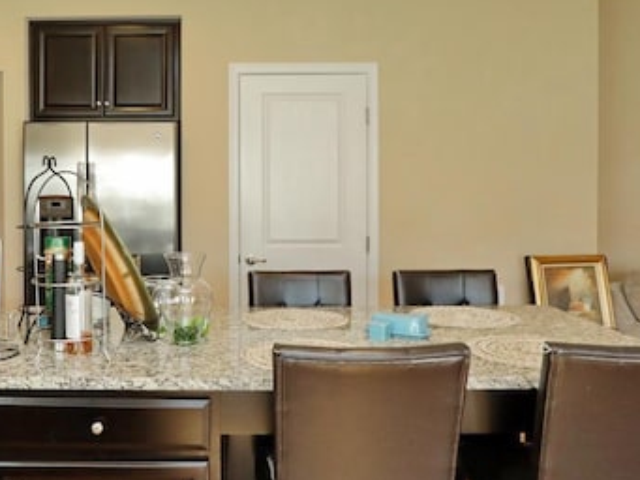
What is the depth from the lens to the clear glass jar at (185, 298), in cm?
202.5
